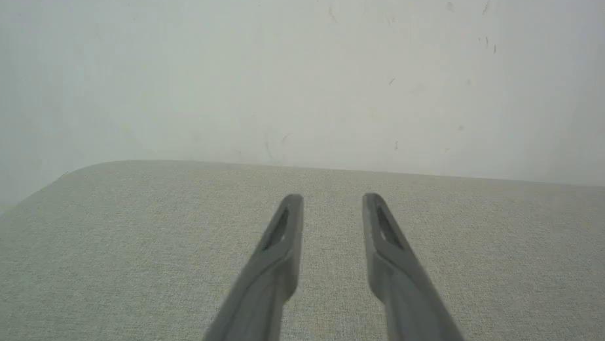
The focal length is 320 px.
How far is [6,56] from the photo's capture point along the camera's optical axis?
24.72 inches

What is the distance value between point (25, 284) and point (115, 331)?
116 mm

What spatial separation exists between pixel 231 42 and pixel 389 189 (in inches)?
14.82

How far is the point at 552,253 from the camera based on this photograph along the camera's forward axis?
1.000 feet

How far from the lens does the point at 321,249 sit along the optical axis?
1.064 feet

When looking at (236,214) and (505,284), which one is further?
(236,214)

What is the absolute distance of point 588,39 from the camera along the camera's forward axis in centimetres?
50.5

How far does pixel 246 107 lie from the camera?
64.0 centimetres

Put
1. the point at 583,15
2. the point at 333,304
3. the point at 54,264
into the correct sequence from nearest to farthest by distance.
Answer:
the point at 333,304, the point at 54,264, the point at 583,15

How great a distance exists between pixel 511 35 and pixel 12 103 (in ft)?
3.132

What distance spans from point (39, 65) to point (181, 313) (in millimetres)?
616

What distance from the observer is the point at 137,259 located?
32.5cm

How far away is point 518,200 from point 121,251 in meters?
0.463

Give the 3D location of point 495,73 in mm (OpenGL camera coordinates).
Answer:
(357, 180, -556)

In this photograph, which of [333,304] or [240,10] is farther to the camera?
[240,10]

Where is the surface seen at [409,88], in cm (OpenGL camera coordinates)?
(20.0, 15.5, -58.6)

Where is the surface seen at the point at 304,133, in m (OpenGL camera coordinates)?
(0.004, 0.075, -0.656)

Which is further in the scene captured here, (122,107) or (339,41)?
(122,107)

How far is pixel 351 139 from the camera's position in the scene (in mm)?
652

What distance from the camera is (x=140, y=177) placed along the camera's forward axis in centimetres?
48.7

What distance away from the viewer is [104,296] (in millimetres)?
288

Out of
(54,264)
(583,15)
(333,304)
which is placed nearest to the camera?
(333,304)

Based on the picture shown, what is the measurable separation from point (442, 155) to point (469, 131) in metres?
0.071
